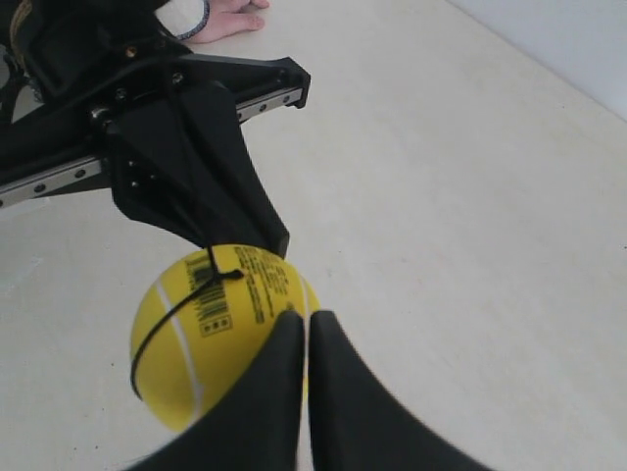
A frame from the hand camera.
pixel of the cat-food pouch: no cat-food pouch in view
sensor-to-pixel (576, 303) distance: 37.1 cm
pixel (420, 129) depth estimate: 52.8 cm
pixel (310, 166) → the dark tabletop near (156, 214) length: no dark tabletop visible
